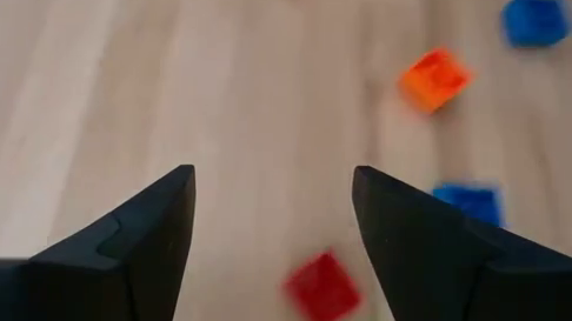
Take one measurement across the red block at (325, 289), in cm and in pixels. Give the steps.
True size ≈ 3.3 cm
Endpoints: (297, 309), (348, 274)
Size in pixels = sqrt((348 - 297)^2 + (309 - 274)^2) = 62 px
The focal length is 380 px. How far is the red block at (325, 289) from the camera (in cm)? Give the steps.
Depth = focal length * true size / size in pixels = 380 * 3.3 / 62 = 20.2 cm
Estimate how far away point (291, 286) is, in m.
0.20
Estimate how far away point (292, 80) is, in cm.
27.0
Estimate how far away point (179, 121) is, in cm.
25.4
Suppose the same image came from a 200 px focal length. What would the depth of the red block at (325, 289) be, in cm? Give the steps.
Depth = focal length * true size / size in pixels = 200 * 3.3 / 62 = 10.6 cm
